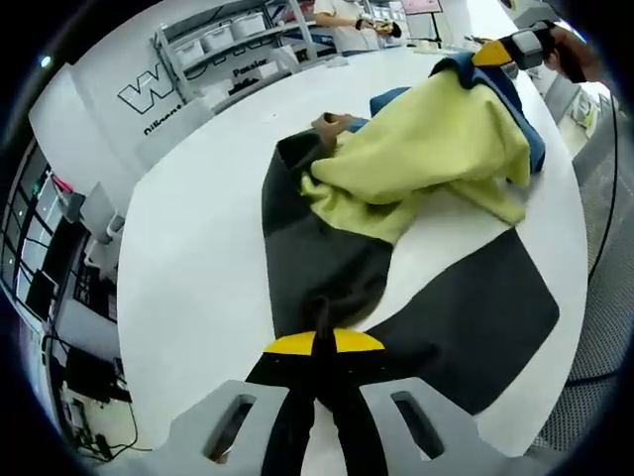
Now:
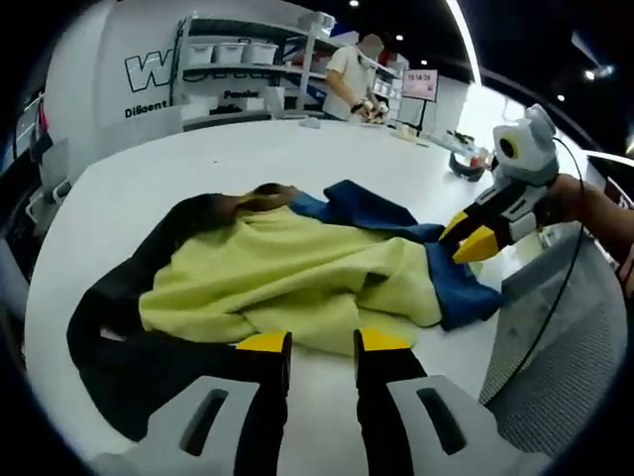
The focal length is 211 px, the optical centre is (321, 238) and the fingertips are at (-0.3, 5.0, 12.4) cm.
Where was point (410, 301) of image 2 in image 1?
[510, 161]
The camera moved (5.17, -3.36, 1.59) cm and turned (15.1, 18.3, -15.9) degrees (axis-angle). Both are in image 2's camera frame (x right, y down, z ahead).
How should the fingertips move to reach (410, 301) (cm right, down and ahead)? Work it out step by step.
Same point in image 1: (510, 161)
Lens distortion: too large to triangulate
Depth by eye ≈ 16.9 cm
Right of the camera ≈ 7.9 cm
Down from the camera ≈ 5.7 cm
From the fingertips = (right, down, depth) − fingertips = (7.9, 5.7, 16.9) − (-0.3, 5.0, 12.4) = (8.2, 0.7, 4.5) cm
Between the fingers? no
